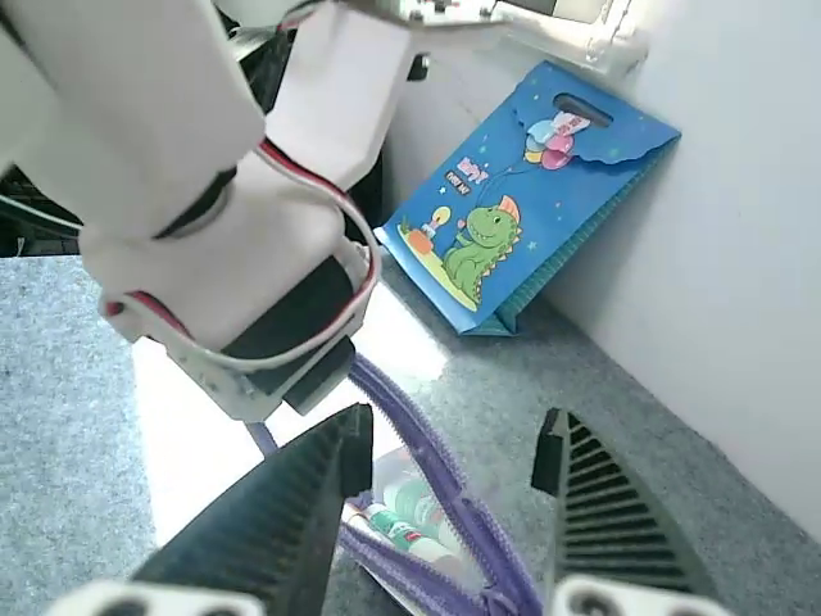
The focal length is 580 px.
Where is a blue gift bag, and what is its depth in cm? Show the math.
Pixel: (526, 193)
Edge pixels: (430, 298), (606, 92)
Span in pixels = √((606 - 430)² + (298 - 92)²) = 271 px
True span ≈ 24.6 cm
Depth = focal length · true span / span in pixels = 580 · 24.6 / 271 = 52.6 cm
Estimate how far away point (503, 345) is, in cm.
55.6
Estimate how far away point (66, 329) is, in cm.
44.3
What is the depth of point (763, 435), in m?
0.466
